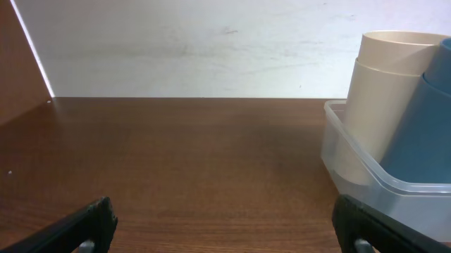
Distance, please: fingertips to the blue cup seen at [416, 161]. [centimetres] A rough figure will do. -> Around 23 centimeters to the blue cup seen at [416, 161].
The container seen at [416, 203] sideways from the fingers: how far in centimetres? A rough figure will do. -> That's 18 centimeters right.
Along the approach axis only, how far from the fingertips to the container seen at [416, 203] in centimetres? A rough figure will do. -> Roughly 9 centimeters ahead of the tips.
